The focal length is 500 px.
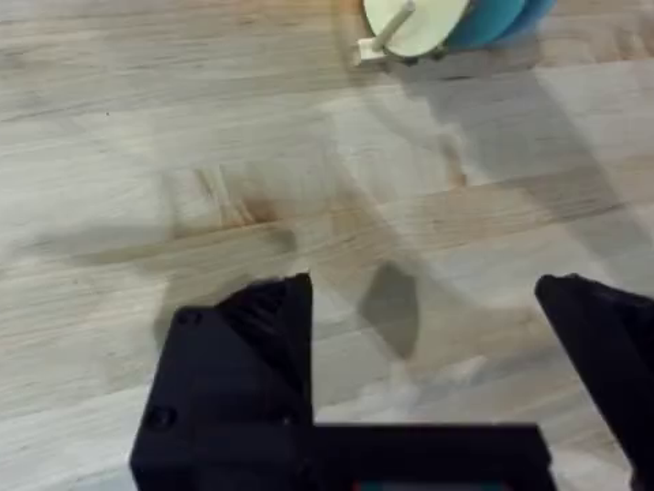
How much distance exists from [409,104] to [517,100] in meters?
0.104

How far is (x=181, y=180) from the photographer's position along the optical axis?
34.0 cm

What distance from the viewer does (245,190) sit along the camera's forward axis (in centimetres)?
35.4

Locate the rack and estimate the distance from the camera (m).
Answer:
(406, 27), 0.344 m

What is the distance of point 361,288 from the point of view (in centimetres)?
37.7

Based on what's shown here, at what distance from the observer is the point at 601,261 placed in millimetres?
451

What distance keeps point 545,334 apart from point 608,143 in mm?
187

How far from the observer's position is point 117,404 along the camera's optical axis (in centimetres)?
31.8

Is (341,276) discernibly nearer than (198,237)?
No

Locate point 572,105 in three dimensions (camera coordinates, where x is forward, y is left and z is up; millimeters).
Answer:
(452, -220, 125)

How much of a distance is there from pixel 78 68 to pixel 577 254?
420mm

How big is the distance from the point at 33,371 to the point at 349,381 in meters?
0.211

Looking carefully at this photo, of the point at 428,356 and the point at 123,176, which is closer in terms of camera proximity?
the point at 123,176

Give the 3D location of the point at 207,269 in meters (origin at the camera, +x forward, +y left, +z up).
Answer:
(0.342, 0.083, -0.017)

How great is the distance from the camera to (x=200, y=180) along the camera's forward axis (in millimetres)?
344

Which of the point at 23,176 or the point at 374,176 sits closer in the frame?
the point at 23,176

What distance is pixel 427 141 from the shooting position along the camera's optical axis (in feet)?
1.322

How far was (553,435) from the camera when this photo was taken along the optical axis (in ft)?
1.389
